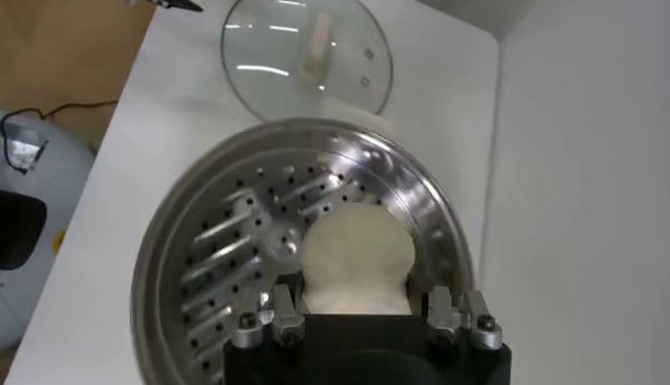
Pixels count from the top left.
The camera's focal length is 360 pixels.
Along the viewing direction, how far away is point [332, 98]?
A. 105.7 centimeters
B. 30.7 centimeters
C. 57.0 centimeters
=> C.
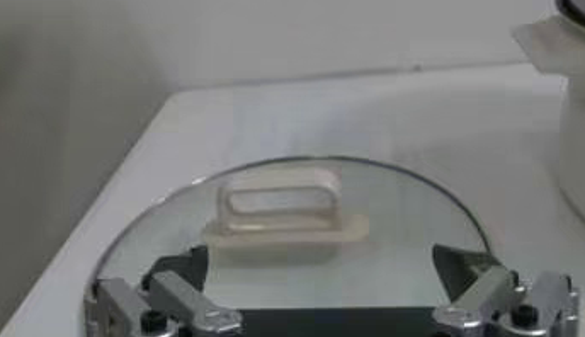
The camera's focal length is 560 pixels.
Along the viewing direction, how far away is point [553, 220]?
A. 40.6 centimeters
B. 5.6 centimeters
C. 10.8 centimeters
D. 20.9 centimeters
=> A.
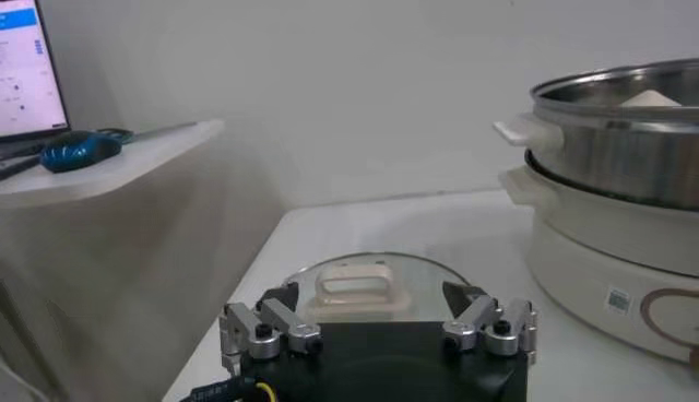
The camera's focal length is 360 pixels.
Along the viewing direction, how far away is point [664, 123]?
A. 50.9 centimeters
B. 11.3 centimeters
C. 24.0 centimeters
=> C.
